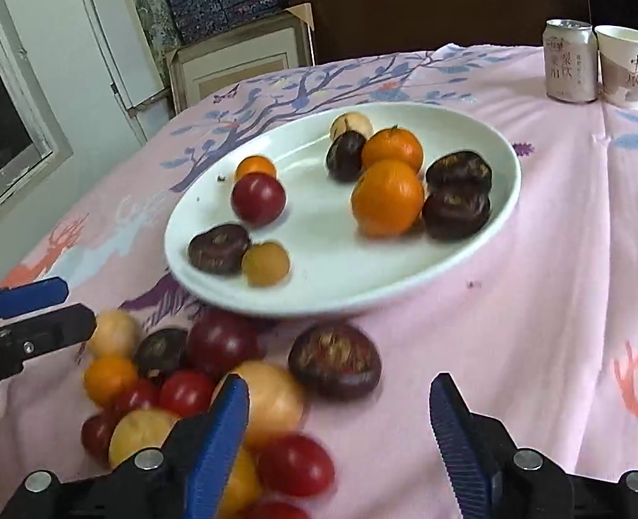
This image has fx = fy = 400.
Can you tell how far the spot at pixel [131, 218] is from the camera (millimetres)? 407
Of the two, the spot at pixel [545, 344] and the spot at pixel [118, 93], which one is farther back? spot at pixel [118, 93]
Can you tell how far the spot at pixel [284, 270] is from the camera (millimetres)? 240
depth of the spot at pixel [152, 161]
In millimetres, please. 531
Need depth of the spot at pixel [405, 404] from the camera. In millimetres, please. 172
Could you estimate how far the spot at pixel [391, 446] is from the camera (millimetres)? 158
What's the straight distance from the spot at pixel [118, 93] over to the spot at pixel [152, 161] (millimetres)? 1103
